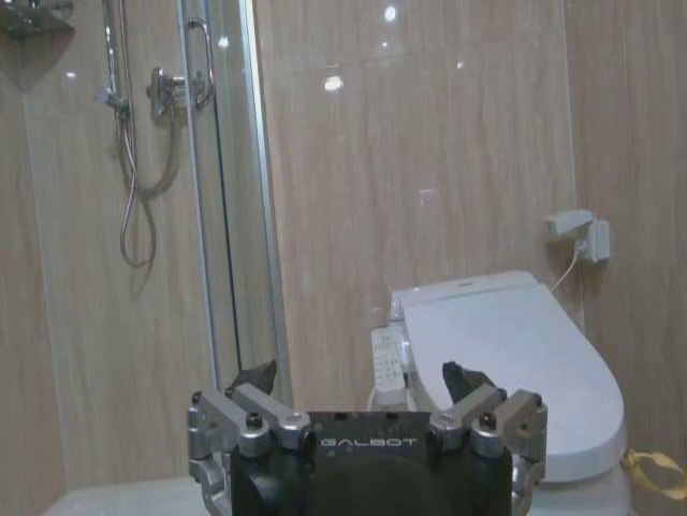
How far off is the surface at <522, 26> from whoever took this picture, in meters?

1.231 meters

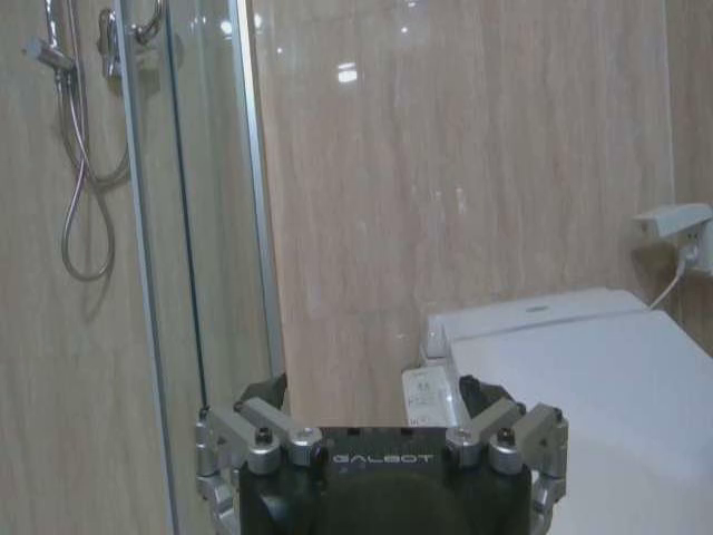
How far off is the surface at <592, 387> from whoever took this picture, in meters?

0.541 meters

